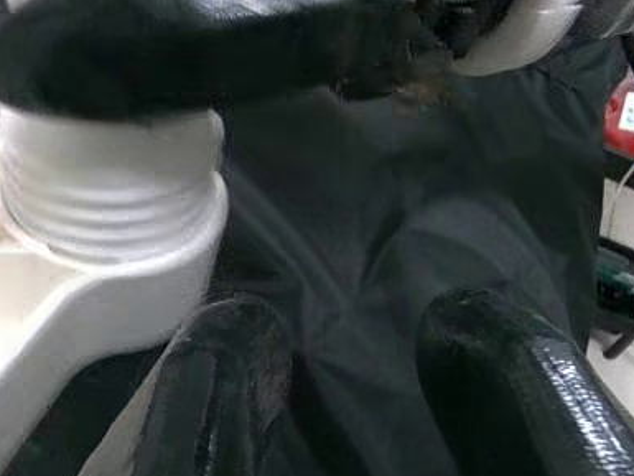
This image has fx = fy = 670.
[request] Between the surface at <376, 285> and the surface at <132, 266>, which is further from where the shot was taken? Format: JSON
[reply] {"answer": "surface at <376, 285>"}
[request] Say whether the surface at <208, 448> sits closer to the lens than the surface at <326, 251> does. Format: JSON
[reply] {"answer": true}
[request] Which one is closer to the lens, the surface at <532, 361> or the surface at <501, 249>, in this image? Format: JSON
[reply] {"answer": "surface at <532, 361>"}
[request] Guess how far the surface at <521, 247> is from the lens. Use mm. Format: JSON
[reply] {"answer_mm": 238}
